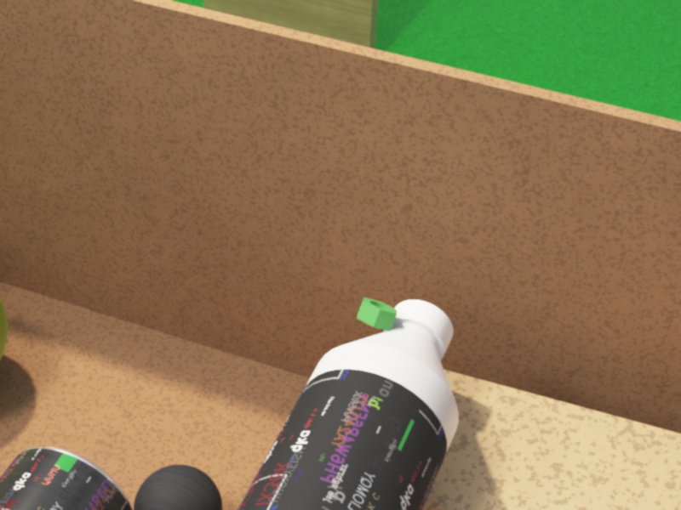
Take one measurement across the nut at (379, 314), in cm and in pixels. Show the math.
Real span: about 1.6 cm
Endpoints: (360, 307), (393, 320)
Span in the image = sqrt((393 - 360)^2 + (320 - 307)^2) = 35 px
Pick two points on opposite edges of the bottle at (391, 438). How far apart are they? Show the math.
Real span: about 6.5 cm
Endpoints: (304, 390), (440, 465)
Span in the image = sqrt((440 - 304)^2 + (465 - 390)^2) = 155 px
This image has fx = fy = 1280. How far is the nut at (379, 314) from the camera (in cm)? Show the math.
Depth = focal length * real span / span in the image = 1280 * 1.6 / 35 = 58.5 cm
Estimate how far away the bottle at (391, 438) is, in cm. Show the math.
Depth = focal length * real span / span in the image = 1280 * 6.5 / 155 = 53.7 cm
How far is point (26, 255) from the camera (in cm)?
74.4
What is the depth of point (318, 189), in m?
0.63
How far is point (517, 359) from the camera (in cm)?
64.9
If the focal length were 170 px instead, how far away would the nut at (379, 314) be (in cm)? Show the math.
Depth = focal length * real span / span in the image = 170 * 1.6 / 35 = 7.8 cm
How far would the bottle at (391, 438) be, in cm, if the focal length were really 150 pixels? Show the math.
Depth = focal length * real span / span in the image = 150 * 6.5 / 155 = 6.3 cm
